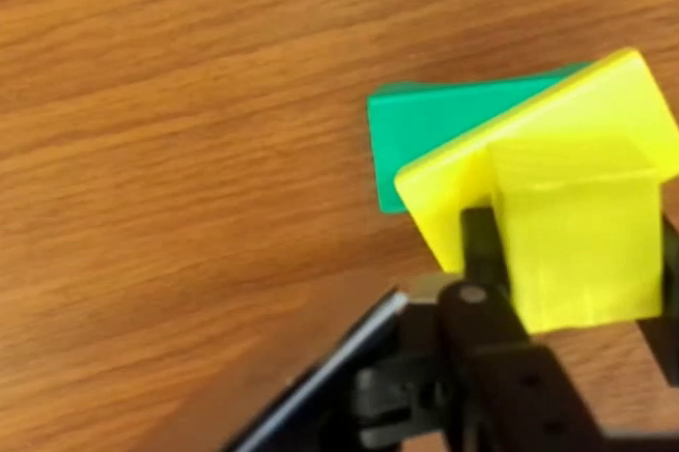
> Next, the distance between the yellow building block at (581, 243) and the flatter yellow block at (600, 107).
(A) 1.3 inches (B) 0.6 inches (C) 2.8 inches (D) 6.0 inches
A
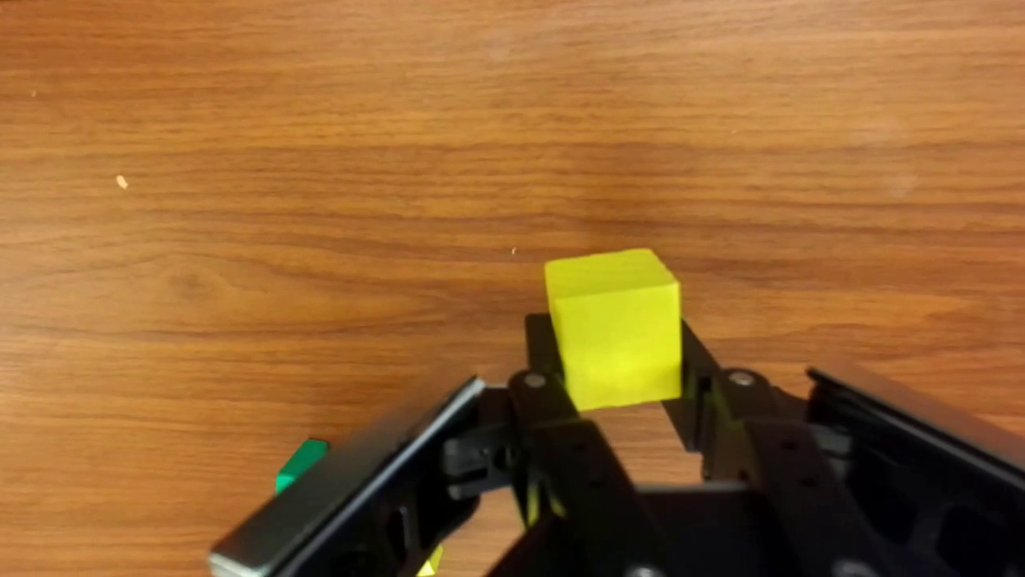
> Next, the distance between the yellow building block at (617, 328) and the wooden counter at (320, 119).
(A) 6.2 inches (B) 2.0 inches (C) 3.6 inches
A
